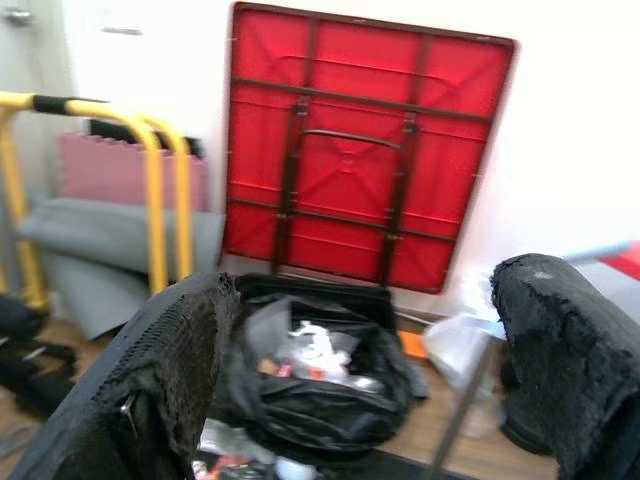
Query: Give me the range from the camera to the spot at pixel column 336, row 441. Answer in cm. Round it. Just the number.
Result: 93
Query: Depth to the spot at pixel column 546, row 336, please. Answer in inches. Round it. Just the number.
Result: 3
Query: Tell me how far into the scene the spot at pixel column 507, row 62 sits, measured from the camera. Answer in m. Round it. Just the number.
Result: 1.12
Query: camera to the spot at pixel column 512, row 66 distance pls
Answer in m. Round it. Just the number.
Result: 1.13
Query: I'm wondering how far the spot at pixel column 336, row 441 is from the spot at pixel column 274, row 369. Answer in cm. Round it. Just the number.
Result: 24
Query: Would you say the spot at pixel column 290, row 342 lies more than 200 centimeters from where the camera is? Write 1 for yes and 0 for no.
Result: 0
